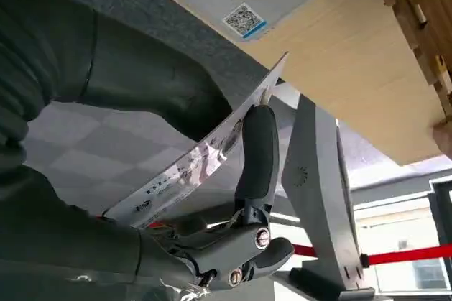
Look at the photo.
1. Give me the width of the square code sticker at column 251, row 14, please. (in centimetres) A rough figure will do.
2 centimetres
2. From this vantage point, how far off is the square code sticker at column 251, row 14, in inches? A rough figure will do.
9 inches
